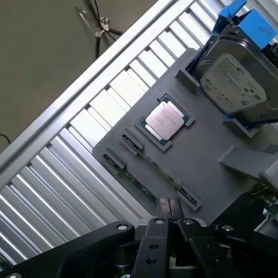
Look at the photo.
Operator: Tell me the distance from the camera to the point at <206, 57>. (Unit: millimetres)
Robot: The estimated depth of the point at <206, 57> from the camera is 237 mm.
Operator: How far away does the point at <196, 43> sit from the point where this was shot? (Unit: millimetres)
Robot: From the lens, the point at <196, 43> is about 326 mm away.
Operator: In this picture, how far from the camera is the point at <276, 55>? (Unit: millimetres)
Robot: In camera coordinates, the point at <276, 55> has a depth of 171 mm.
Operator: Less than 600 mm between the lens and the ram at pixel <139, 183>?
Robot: Yes.
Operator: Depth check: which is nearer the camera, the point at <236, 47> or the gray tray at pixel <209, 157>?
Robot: Between the point at <236, 47> and the gray tray at pixel <209, 157>, the one that comes first in depth is the point at <236, 47>.
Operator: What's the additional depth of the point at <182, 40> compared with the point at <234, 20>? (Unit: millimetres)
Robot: The additional distance from the camera to the point at <182, 40>, beyond the point at <234, 20>, is 157 mm.
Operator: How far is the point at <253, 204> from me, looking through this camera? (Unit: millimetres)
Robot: The point at <253, 204> has a depth from the camera of 264 mm.
